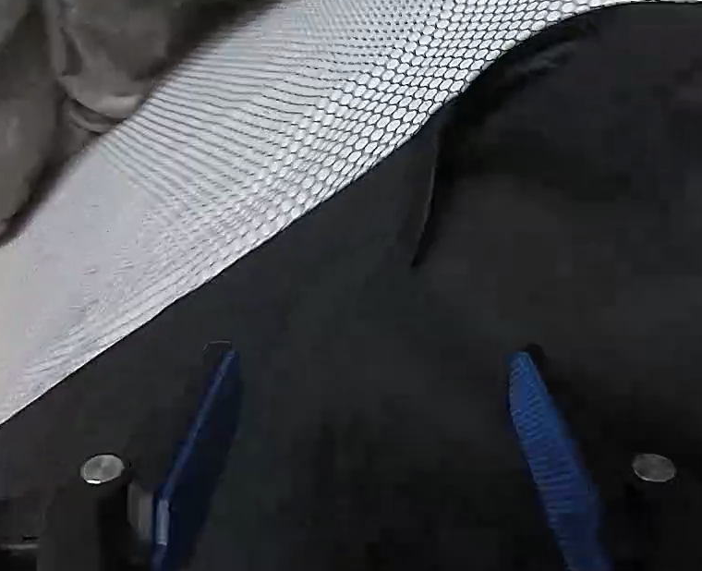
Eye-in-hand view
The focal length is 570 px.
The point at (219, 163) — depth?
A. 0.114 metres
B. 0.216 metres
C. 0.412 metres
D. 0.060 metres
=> C
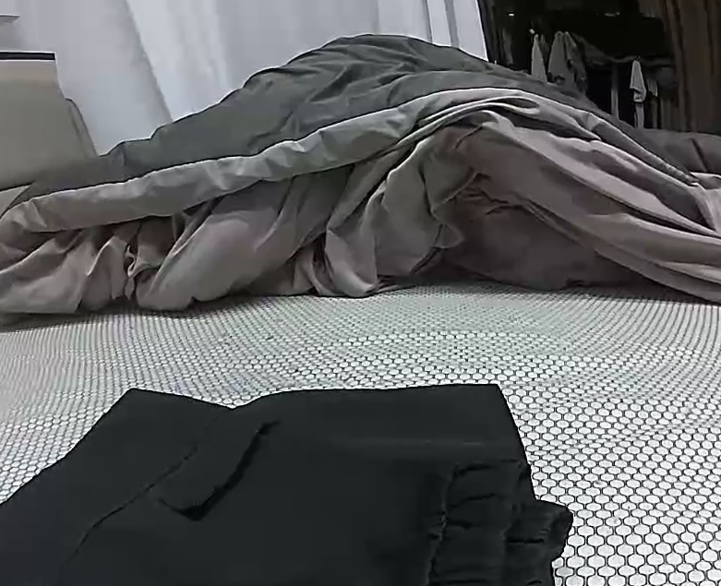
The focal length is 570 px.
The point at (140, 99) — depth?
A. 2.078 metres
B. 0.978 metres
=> A
